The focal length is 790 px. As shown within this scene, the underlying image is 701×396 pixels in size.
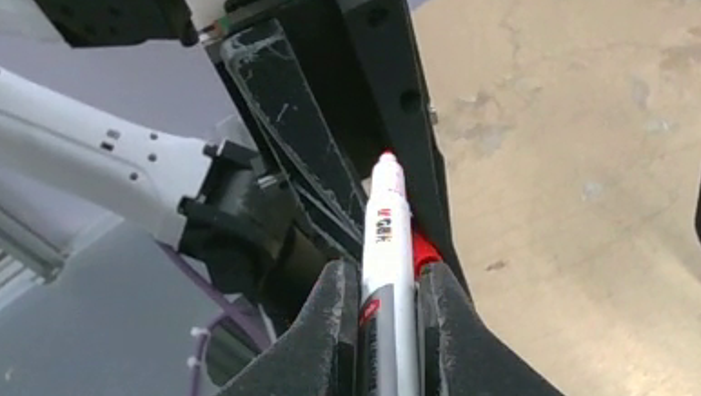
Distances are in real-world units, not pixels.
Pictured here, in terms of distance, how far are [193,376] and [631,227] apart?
1.197ft

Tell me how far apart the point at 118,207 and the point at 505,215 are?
27.8 centimetres

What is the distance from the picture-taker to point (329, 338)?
4.24 inches

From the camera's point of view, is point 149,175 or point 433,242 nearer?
point 433,242

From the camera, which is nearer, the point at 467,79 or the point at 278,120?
the point at 278,120

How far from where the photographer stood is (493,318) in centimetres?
54.2

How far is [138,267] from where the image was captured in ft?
2.62

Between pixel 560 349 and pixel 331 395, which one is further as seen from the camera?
pixel 560 349

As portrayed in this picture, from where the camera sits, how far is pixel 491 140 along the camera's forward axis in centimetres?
64.4

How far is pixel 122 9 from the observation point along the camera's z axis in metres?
0.36

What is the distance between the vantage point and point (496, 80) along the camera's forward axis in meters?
0.68

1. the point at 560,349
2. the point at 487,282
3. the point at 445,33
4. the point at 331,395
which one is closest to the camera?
the point at 331,395

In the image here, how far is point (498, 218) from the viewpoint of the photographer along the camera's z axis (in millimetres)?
593

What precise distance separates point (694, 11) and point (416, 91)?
1.428 feet

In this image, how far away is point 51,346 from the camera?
796mm

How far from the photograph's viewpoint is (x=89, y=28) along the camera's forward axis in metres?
0.38

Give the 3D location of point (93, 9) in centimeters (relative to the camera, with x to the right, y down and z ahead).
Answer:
(-11.7, -8.6, 36.9)

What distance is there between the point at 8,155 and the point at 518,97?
393mm

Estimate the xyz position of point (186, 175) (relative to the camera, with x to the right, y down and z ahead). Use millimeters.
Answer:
(-109, -15, 536)

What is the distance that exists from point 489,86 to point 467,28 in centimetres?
9.3

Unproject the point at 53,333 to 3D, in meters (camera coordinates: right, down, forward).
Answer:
(-0.295, 0.135, 0.806)

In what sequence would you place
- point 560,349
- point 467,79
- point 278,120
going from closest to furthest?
point 278,120, point 560,349, point 467,79

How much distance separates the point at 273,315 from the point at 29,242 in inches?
13.79
